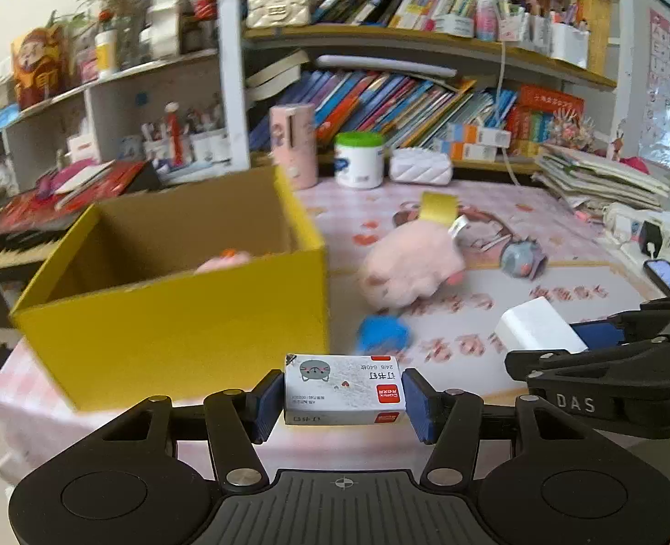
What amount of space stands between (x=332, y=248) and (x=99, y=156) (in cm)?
71.5

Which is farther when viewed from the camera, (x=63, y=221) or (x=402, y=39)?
(x=402, y=39)

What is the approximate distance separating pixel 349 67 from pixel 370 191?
0.298 meters

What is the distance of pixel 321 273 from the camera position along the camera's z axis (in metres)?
0.219

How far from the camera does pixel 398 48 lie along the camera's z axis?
25.61 inches

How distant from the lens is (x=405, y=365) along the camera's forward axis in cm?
28.0

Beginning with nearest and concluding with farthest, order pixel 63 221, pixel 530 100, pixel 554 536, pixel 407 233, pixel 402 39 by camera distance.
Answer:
pixel 554 536, pixel 407 233, pixel 63 221, pixel 402 39, pixel 530 100

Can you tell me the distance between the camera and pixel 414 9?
57.5 cm

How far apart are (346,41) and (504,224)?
519 millimetres

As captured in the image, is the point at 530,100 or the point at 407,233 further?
the point at 530,100

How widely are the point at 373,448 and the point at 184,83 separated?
102.6cm

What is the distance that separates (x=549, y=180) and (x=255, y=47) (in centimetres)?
72.1

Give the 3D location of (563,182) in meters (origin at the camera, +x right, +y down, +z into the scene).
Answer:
(0.456, -0.189, 0.563)

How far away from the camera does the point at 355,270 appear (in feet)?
1.322

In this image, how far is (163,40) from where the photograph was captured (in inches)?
19.01

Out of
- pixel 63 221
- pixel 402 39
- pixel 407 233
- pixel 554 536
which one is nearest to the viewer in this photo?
pixel 554 536

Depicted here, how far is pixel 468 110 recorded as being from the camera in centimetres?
70.4

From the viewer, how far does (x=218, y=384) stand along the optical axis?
0.806 feet

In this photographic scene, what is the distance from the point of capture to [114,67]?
1.970 ft

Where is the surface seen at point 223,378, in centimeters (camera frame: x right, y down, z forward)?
(-8.6, 8.0, 24.5)

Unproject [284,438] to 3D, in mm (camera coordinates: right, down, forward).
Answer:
(-37, 118, 224)

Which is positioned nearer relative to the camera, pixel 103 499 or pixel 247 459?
pixel 103 499

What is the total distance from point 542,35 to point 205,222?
0.777 metres
